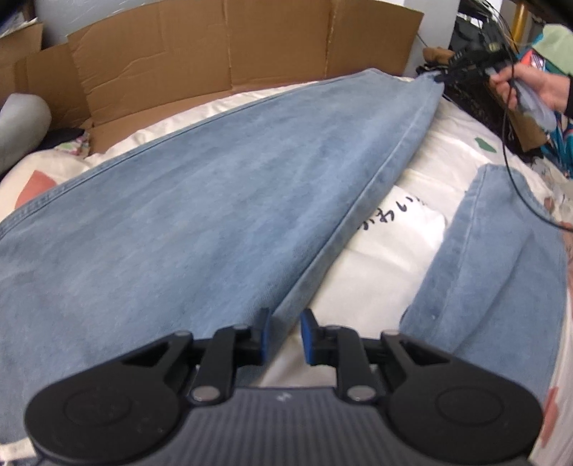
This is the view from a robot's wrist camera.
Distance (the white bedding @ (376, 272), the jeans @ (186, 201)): 17.9cm
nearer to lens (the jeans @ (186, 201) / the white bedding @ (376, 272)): the white bedding
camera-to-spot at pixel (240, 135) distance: 30.4cm
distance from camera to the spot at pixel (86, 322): 14.7cm
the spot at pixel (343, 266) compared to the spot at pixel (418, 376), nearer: the spot at pixel (418, 376)
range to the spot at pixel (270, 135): 30.6cm
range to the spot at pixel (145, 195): 23.2cm
